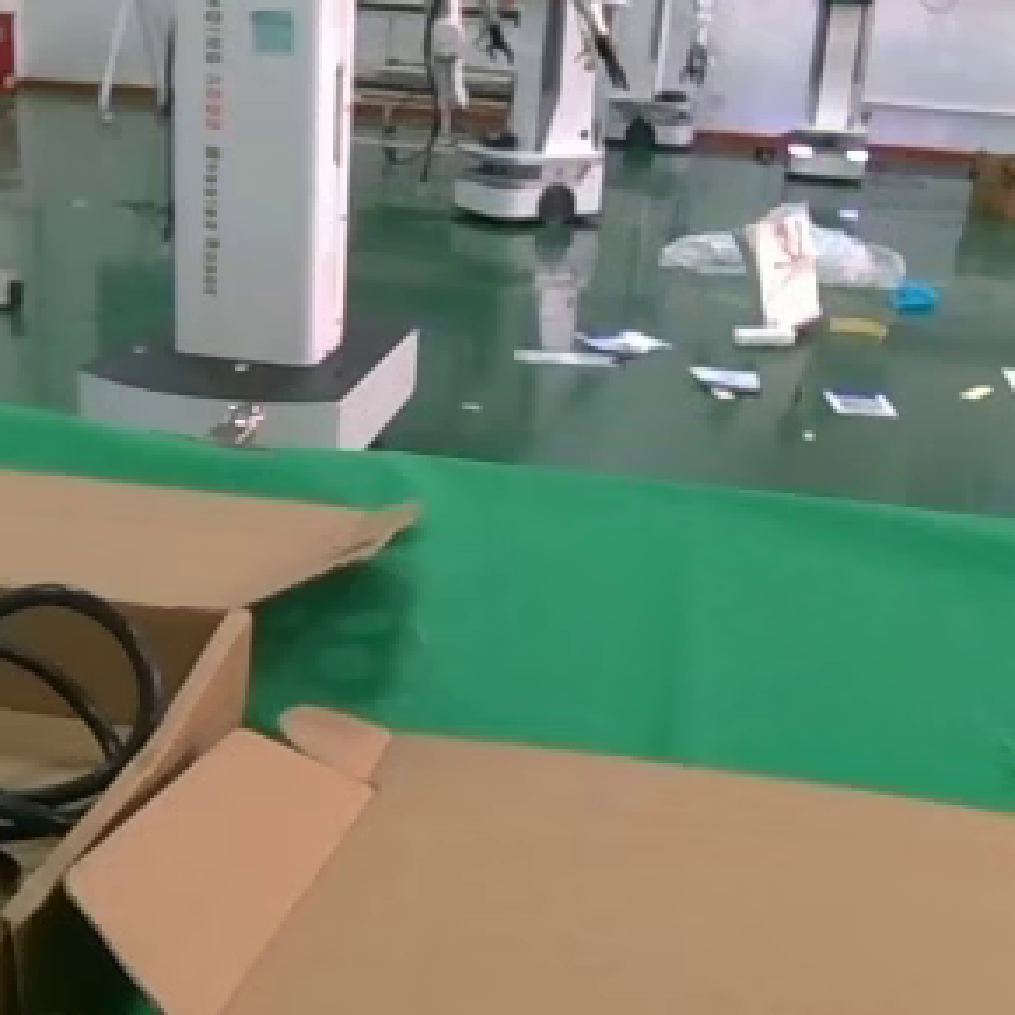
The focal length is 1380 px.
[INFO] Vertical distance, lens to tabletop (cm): 27
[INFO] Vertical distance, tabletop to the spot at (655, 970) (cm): 3
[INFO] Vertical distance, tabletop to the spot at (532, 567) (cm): 0
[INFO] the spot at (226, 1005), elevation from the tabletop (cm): 5
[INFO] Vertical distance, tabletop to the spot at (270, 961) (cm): 4
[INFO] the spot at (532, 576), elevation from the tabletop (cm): 0
